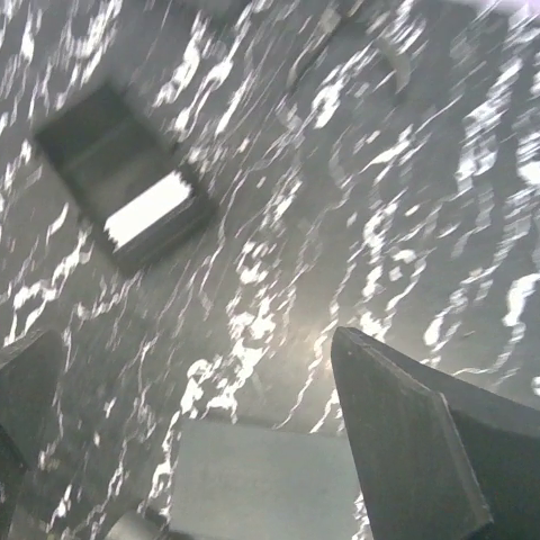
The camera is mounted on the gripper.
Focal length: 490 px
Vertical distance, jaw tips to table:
34.2cm
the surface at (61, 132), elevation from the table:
5.5cm
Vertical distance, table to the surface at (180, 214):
5.1cm
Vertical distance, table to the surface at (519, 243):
0.0cm
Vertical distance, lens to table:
48.8cm
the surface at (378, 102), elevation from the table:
0.0cm
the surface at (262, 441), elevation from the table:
2.6cm
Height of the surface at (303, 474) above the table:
2.6cm
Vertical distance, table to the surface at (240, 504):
2.6cm
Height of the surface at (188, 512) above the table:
2.6cm
